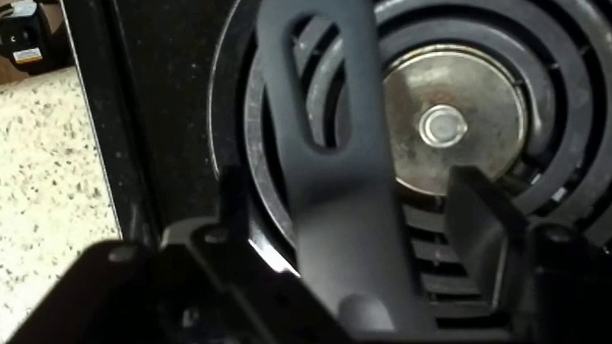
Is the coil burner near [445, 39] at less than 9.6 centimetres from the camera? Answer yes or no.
No.
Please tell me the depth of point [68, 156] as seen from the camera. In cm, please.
It's about 31.9 centimetres away.
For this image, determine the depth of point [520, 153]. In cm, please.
Roughly 22.4 centimetres.
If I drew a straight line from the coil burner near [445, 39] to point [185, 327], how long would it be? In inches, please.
Around 5.8 inches, point to point.
